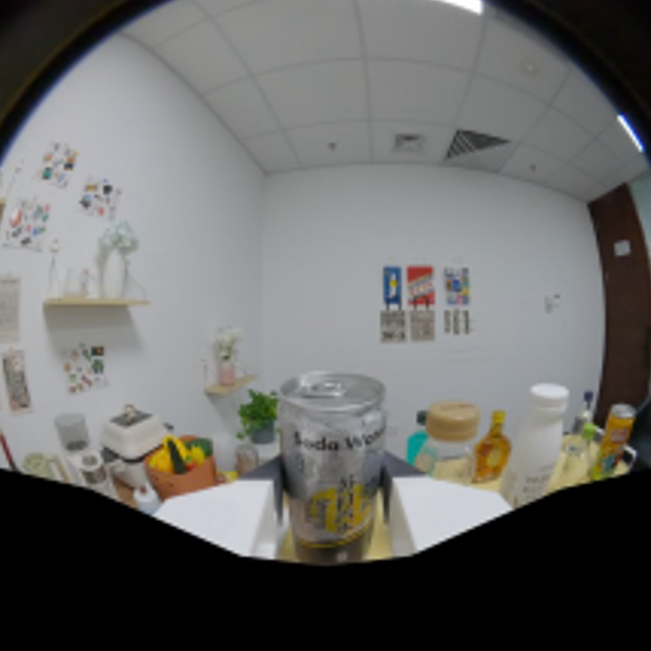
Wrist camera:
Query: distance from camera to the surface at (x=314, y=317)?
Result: approx. 2034 mm
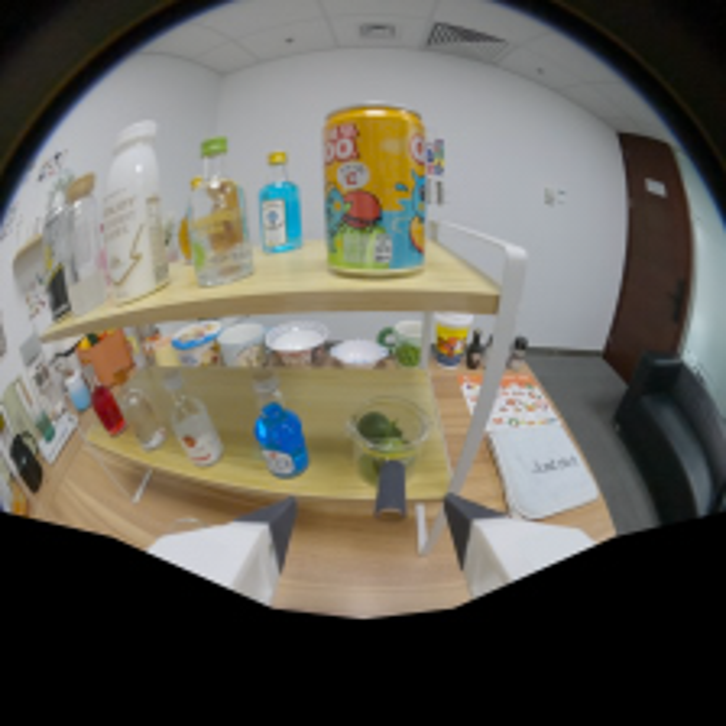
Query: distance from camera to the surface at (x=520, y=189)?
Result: approx. 1502 mm
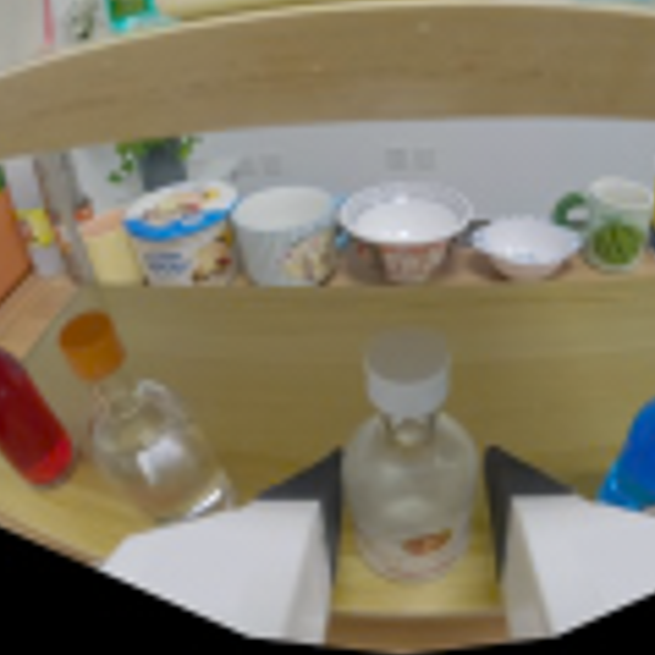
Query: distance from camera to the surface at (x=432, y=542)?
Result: approx. 125 mm
